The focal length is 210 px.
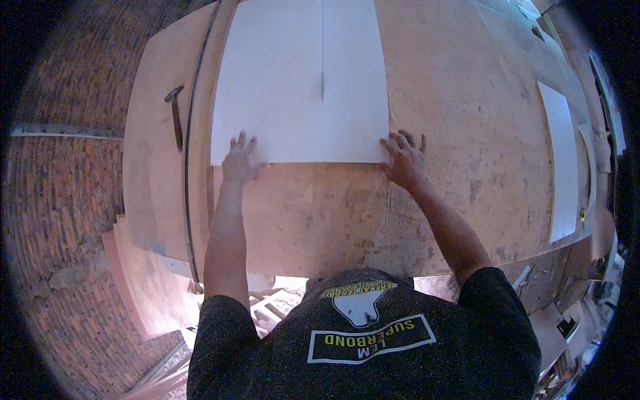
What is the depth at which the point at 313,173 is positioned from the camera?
22.14 inches

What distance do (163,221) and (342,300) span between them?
0.755 meters

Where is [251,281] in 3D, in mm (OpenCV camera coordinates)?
(-223, 267, 628)

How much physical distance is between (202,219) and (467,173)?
33.20 inches

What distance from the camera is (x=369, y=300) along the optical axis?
28.3 cm

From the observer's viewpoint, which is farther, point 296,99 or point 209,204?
point 209,204

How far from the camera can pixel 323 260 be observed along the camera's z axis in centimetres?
58.5

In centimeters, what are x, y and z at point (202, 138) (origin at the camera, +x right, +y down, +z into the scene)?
(-37.1, -20.6, 56.6)

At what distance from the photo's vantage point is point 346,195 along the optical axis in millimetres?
559

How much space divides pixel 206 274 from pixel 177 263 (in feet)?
1.651

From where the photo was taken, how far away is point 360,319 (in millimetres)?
244

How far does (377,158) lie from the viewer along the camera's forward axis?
1.725 feet

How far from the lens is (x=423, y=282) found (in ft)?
4.080

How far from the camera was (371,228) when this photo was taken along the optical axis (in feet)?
1.833

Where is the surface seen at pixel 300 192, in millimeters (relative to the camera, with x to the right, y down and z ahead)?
(-48, -25, 573)

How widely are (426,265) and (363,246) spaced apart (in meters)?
0.219

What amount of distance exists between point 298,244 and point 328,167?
0.781ft

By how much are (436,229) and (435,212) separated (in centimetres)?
3.8

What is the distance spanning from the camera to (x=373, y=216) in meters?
0.556
